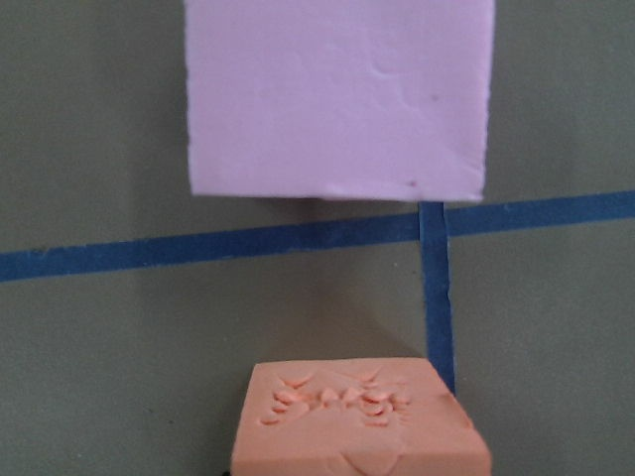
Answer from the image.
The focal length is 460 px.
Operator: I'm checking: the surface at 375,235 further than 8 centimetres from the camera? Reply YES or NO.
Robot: YES
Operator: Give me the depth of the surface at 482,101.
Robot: 9.6 centimetres
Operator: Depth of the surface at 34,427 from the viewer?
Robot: 16.3 centimetres
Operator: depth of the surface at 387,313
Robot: 16.3 centimetres
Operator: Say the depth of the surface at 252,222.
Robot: 15.6 centimetres
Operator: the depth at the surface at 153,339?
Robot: 16.0 centimetres
